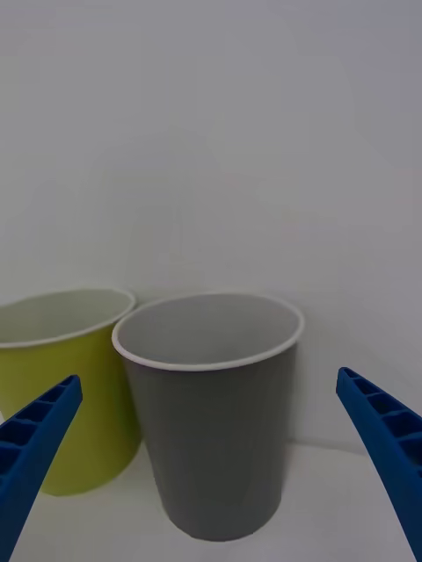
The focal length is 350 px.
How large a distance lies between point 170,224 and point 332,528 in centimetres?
41.5

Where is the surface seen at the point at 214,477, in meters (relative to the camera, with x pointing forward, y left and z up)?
(0.343, -0.007, -0.194)

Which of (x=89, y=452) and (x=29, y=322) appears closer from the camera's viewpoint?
(x=89, y=452)

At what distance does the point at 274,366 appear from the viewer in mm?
315

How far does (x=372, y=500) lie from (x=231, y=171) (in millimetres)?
436

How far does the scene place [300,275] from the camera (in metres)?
0.441

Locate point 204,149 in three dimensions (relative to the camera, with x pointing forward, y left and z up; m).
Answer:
(0.434, 0.004, 0.168)

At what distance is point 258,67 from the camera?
0.389m

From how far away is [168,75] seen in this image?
42.3 centimetres

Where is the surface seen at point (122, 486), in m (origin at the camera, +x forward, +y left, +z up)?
(0.458, 0.113, -0.273)

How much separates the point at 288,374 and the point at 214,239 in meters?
0.204

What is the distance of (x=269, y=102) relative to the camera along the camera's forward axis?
39.6 centimetres

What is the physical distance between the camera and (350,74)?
1.190 feet

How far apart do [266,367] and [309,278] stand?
171 mm

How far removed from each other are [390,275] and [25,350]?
421 millimetres

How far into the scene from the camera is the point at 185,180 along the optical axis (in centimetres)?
45.2

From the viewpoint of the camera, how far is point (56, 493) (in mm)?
449

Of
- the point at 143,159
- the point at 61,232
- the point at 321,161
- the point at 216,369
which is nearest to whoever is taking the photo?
the point at 216,369

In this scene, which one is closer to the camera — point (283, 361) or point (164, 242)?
point (283, 361)

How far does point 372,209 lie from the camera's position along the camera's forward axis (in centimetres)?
39.2

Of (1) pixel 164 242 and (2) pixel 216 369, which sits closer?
(2) pixel 216 369

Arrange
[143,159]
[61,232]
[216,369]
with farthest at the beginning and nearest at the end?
[61,232] → [143,159] → [216,369]

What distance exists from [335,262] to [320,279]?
0.028 meters
